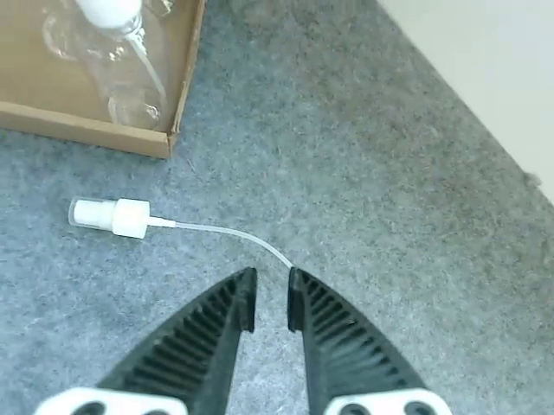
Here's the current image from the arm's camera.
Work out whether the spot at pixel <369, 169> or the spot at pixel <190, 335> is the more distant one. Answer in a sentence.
Of the pair the spot at pixel <369, 169> and the spot at pixel <190, 335>, the one farther out is the spot at pixel <369, 169>.
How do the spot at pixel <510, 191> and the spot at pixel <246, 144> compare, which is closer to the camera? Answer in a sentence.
Of the spot at pixel <246, 144> and the spot at pixel <510, 191>, the one nearer the lens is the spot at pixel <246, 144>.
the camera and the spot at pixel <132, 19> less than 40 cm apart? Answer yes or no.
yes
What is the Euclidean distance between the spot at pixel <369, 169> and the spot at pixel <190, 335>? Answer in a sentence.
The real-world distance between the spot at pixel <369, 169> and the spot at pixel <190, 335> is approximately 23.3 cm.
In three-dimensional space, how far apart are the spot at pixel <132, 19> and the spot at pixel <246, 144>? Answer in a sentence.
The vector from the spot at pixel <132, 19> to the spot at pixel <246, 144> has a length of 12.4 cm.
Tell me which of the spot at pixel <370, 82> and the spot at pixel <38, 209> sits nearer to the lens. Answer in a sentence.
In the comparison between the spot at pixel <370, 82> and the spot at pixel <38, 209>, the closer to the camera is the spot at pixel <38, 209>.
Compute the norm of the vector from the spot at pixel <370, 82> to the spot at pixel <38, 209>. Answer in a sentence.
Measured in 3D, the distance from the spot at pixel <370, 82> to the spot at pixel <38, 209> is 24.9 cm.
